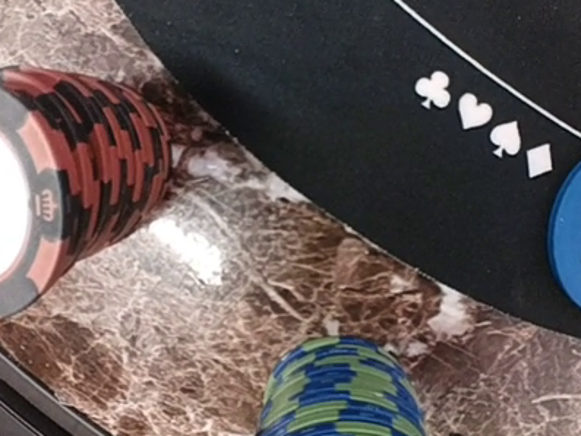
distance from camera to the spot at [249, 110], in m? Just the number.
0.12

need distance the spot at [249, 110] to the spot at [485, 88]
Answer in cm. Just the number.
6

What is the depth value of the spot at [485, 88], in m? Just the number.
0.11

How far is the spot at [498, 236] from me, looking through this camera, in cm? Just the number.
12

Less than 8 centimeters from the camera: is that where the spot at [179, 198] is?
No.

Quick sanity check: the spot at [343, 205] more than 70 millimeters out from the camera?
Yes.

